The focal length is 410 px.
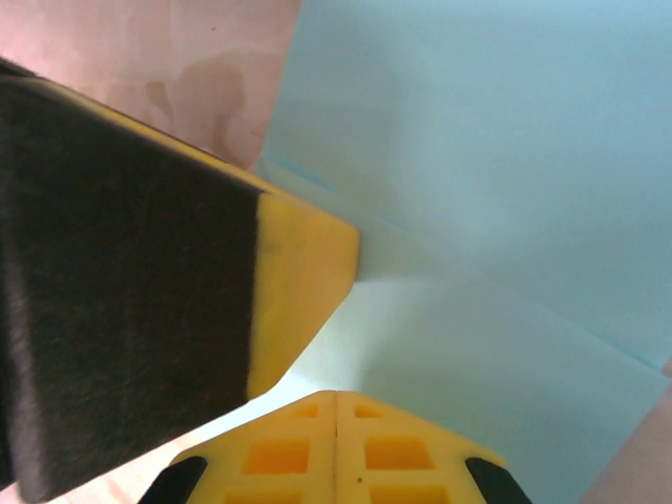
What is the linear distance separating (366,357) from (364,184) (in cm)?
4.1

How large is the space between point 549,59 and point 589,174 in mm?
22

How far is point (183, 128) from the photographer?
11.9 centimetres

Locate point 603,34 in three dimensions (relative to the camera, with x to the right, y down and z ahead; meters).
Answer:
(0.045, -0.037, 0.068)

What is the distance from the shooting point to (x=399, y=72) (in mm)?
86

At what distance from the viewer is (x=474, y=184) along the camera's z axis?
0.082 m

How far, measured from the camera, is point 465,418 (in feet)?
0.295

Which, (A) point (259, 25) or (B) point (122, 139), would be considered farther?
(A) point (259, 25)

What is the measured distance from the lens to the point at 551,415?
8.1cm

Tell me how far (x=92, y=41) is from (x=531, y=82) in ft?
0.443

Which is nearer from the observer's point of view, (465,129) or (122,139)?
(122,139)

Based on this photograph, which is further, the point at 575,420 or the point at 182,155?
the point at 575,420

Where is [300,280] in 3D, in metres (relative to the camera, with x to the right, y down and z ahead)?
(-0.006, 0.004, 0.070)

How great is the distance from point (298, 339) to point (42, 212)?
1.71 inches

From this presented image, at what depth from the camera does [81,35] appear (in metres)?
0.136

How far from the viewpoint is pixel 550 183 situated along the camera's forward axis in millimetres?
75

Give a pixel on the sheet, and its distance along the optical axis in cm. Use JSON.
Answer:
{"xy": [504, 158], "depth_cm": 7.9}

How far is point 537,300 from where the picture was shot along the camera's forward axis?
0.261ft
